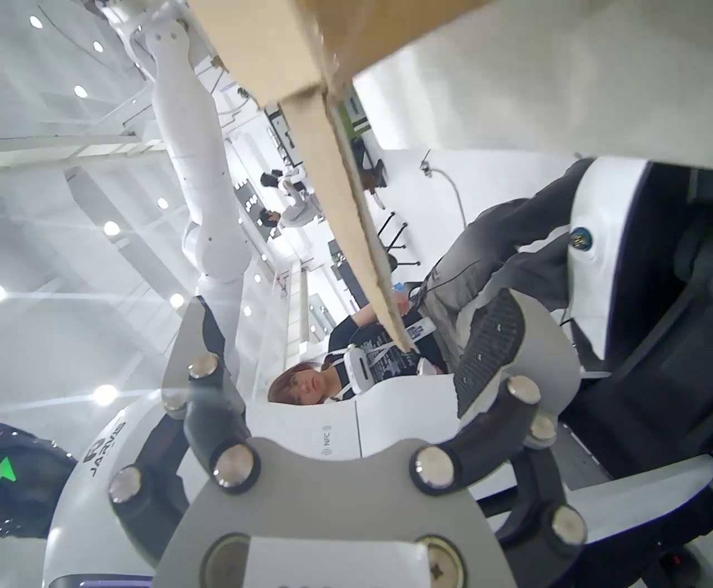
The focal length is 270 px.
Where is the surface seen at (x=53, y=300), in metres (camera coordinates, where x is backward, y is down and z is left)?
(-3.320, 0.187, 3.918)

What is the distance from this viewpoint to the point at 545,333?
0.249ft

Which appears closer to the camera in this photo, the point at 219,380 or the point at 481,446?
the point at 481,446

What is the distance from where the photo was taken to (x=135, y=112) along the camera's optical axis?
461.5cm

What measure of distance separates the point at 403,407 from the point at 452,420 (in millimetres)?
61

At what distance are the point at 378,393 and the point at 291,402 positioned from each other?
0.636 m

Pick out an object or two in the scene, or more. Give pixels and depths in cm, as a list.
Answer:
- matt grey plate [334,501]: 5.3 cm

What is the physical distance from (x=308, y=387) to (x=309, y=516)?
95.4 cm

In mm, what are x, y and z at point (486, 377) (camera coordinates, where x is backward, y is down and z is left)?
(-79, 28, -43)

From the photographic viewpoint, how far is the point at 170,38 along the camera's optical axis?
0.292 meters

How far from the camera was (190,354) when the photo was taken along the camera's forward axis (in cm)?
8.9

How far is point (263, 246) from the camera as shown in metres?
7.101

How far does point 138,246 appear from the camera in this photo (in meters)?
4.559

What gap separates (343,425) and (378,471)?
32.7 centimetres

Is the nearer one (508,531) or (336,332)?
(508,531)

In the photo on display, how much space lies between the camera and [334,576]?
0.042 m

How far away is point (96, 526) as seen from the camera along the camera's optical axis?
0.251m

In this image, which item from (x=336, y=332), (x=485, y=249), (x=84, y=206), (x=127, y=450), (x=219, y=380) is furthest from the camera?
(x=84, y=206)
